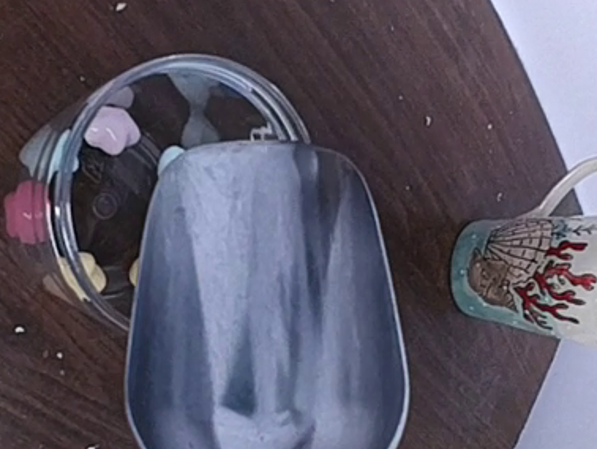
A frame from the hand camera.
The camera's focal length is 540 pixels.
Depth reading at the point at column 392, row 135? Round it.
0.34 m
When you look at this picture and think about how far things are from the camera, which would you say is nearer, the point at column 81, row 418 or the point at column 321, row 290?
The point at column 321, row 290
I need to know: is the point at column 274, row 272 nearer the camera than the point at column 509, row 316 is? Answer yes or no.
Yes
Which is further into the scene, the point at column 566, row 370 or the point at column 231, row 247?
The point at column 566, row 370
